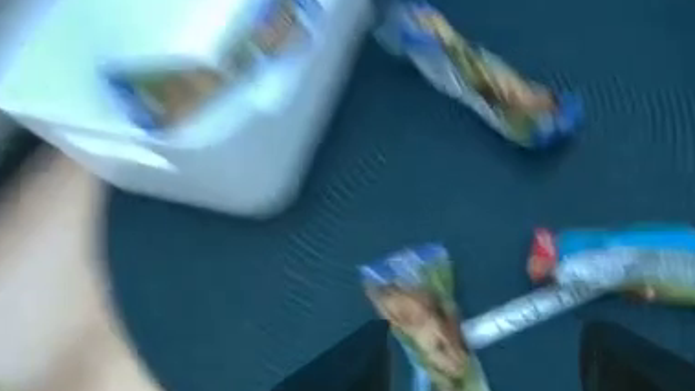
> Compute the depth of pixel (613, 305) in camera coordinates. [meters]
0.26 m.
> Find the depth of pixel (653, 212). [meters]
0.28 m.
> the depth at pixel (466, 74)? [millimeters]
328 mm.
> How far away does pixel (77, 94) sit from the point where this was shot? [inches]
14 in.
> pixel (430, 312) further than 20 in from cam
No.
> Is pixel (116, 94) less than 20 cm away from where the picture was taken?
No.
